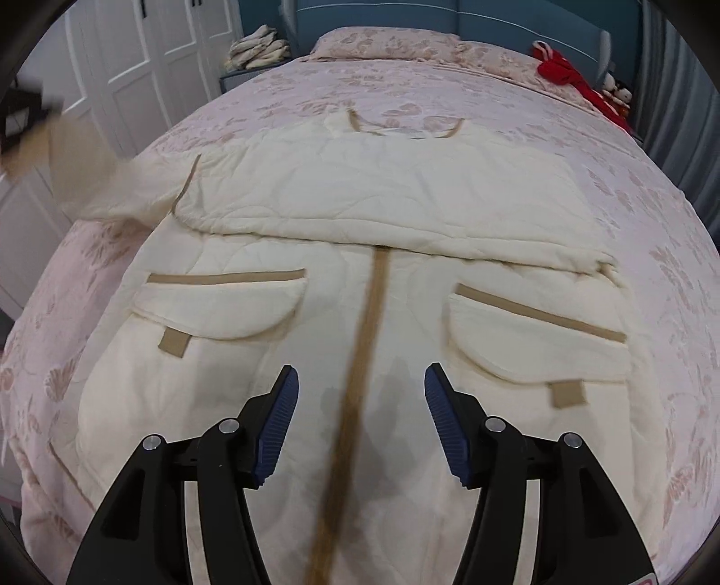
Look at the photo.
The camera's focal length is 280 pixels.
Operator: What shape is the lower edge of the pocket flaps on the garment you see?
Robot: curved, rounded
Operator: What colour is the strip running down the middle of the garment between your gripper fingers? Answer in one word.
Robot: brown
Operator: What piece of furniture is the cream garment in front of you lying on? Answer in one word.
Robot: bed
Operator: If you stretched a string from the point at (x=394, y=177) straight to the large cream quilted jacket at (x=360, y=216), how long would it be? Give it in m.
Robot: 0.075 m
Operator: If you measured from the camera, would the point at (x=231, y=278) or the point at (x=253, y=204) be closer?
Robot: the point at (x=231, y=278)
